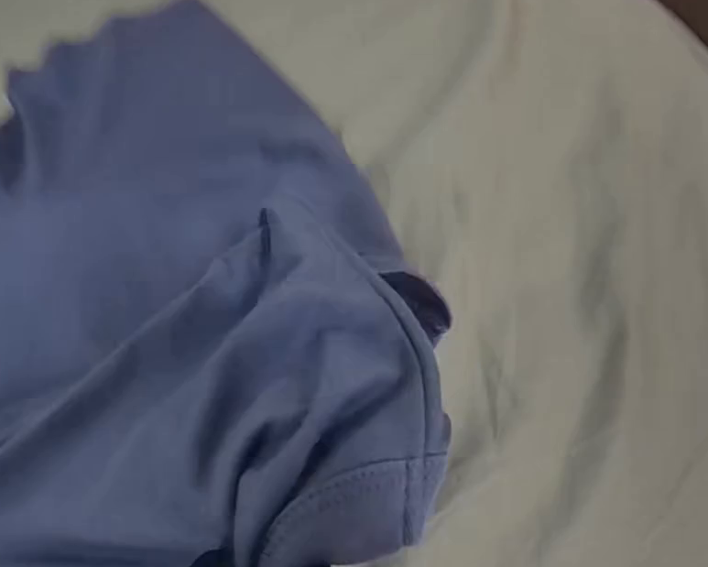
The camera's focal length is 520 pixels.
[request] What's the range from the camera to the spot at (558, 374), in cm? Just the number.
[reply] 21.5
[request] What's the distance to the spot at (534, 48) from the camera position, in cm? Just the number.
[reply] 32.1
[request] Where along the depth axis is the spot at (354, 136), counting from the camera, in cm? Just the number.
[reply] 27.5
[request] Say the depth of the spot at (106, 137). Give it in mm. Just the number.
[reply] 273
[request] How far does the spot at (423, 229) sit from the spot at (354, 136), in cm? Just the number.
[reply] 6.8
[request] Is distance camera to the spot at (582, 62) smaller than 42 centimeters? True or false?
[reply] true
